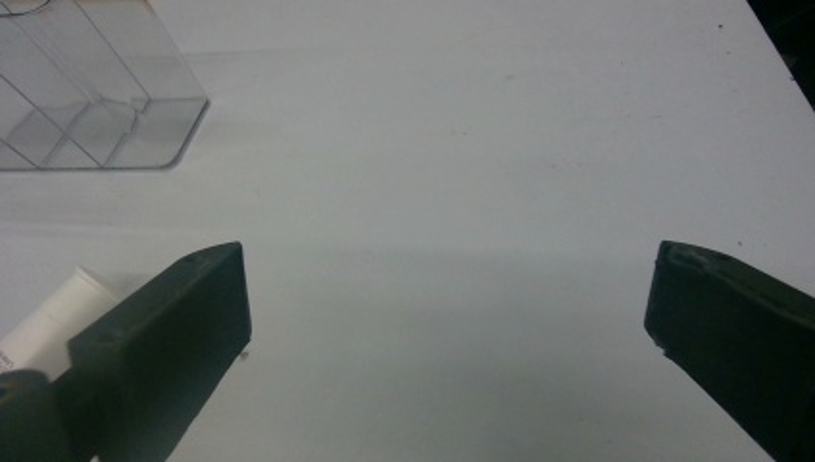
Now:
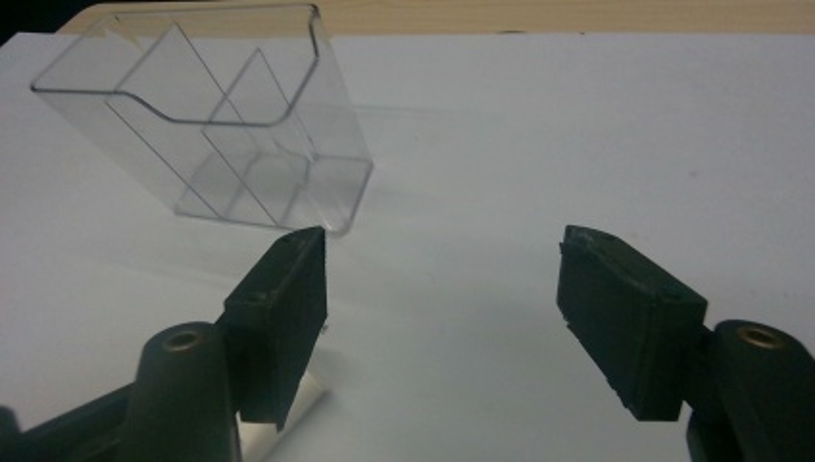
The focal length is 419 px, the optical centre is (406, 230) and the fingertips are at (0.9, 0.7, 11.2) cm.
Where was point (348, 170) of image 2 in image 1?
[182, 109]
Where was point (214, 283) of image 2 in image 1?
[29, 232]
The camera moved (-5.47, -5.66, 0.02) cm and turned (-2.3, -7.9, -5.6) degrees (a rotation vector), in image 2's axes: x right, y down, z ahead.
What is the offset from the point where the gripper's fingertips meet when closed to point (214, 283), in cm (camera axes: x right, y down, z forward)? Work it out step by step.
In image 1: (29, 232)
Lens distortion: small
Corrected for the turn = (29, 232) rotated by (2.3, 7.9, 5.6) degrees = (124, 185)
Disparity in y = 185 − 283 = -98 px
Pixels from centre = 185 − 230 = -45 px
Depth = (focal length × move down − pixels from centre × move ahead) / disparity = (419 × (-5.66) − (-45) × 0.02) / (-98) = (-2371.54 − (-0.9)) / (-98) = -2370.64 / (-98) = 24.2 cm
Right of the camera = (x − centre x) × depth / focal length = (214 − 406) × 24.2 / 419 = -11.1 cm
Down from the camera = (y − centre y) × depth / focal length = (283 − 230) × 24.2 / 419 = 3.1 cm
Offset = (right, down, depth) − fingertips = (-11.1, 3.1, 24.2) − (0.9, 0.7, 11.2) = (-12.0, 2.4, 13.0) cm
Would the fingertips close on that exact spot? no
